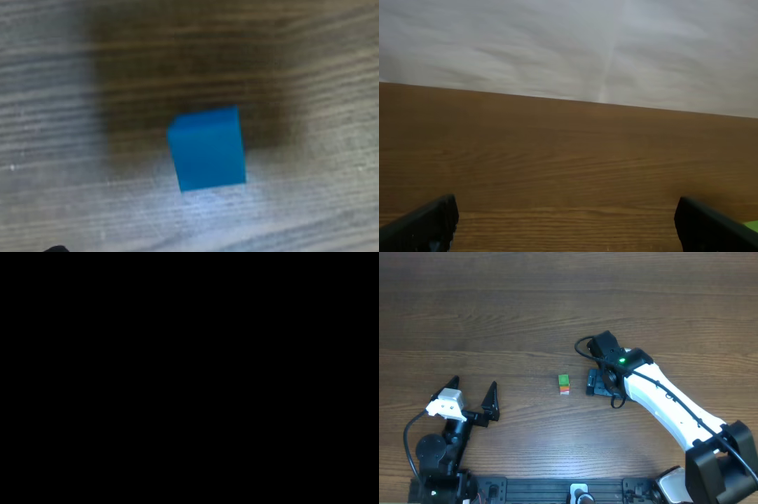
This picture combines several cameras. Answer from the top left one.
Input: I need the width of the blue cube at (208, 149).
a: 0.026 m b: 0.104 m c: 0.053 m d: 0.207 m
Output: a
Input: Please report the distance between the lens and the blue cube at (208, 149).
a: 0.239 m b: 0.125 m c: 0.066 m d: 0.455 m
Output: b
